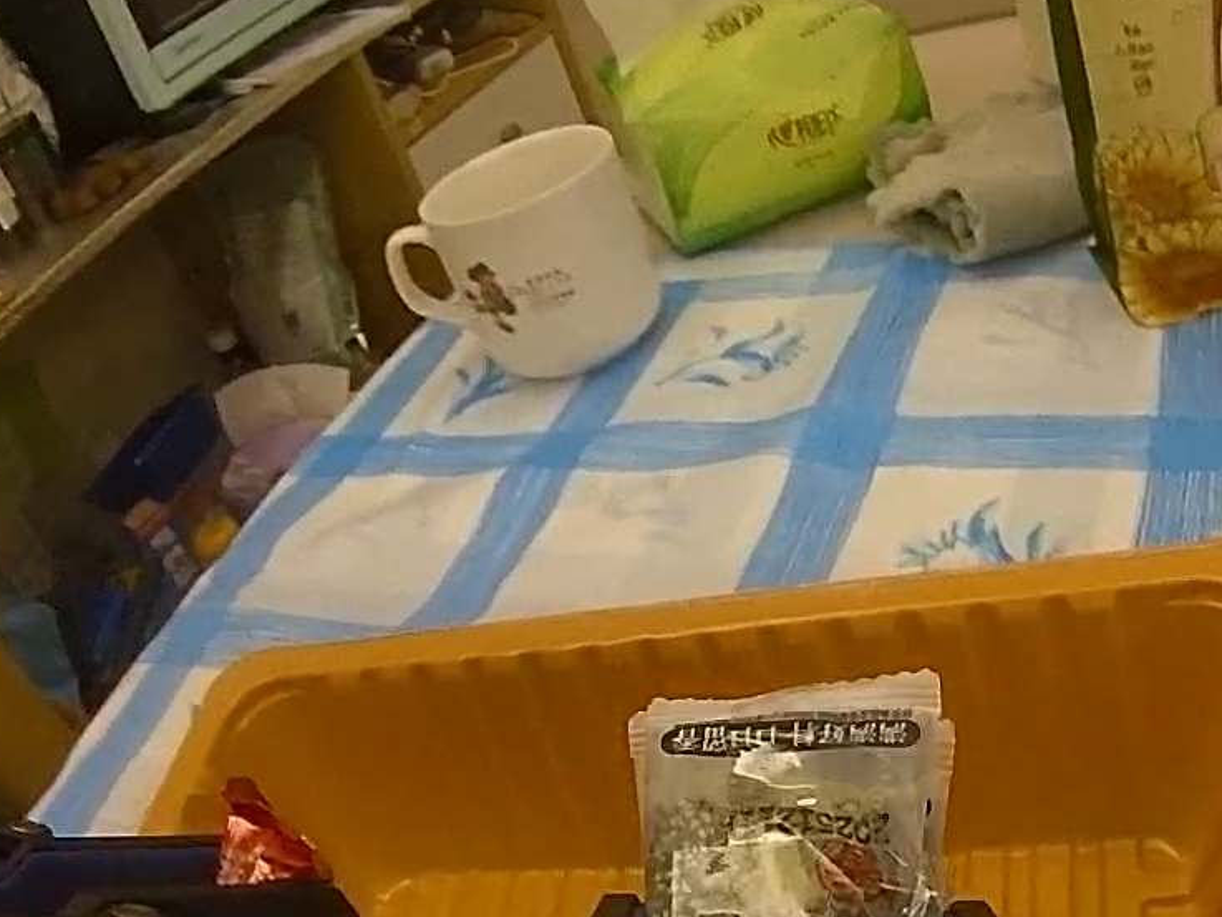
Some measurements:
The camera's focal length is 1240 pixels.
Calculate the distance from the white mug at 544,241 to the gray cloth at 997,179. Best guess: 177mm.
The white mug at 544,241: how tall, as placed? It stands 82mm high.
